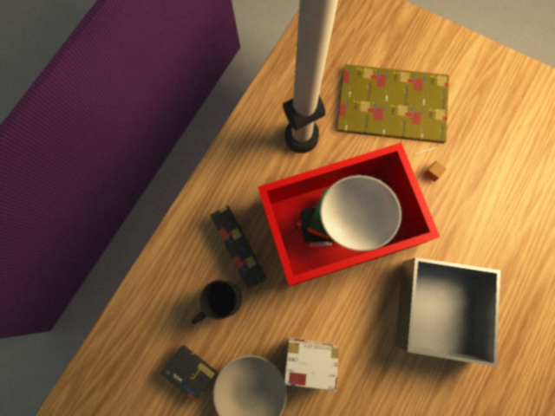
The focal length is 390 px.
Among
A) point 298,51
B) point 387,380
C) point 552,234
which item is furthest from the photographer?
point 552,234

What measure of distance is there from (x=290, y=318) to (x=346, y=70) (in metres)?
0.589

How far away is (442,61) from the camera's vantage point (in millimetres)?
954

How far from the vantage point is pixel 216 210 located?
888mm

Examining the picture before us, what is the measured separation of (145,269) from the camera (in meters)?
0.863

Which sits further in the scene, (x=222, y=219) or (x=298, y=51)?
(x=222, y=219)

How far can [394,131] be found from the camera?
2.961ft

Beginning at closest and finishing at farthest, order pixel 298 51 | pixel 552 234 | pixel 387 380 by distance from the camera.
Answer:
1. pixel 298 51
2. pixel 387 380
3. pixel 552 234

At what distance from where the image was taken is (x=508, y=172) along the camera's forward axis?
88.9 centimetres

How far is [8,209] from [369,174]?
2.840ft

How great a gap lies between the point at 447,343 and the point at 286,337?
330 mm

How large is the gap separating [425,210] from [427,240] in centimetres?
5.9

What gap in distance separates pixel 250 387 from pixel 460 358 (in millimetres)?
409

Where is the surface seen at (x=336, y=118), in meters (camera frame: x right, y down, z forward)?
(0.140, -0.212, 0.929)

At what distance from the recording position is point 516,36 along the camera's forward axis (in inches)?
64.81

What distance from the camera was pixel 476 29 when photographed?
165.9 cm

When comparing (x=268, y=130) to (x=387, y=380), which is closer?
(x=387, y=380)

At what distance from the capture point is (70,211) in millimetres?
1177

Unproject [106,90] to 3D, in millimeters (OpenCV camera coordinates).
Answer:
(-457, -314, 1051)

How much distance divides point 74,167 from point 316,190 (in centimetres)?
68.6

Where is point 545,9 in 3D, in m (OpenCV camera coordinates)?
(1.136, -0.845, 1.671)

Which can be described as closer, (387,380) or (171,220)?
(387,380)

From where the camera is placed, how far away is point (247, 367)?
0.805 meters
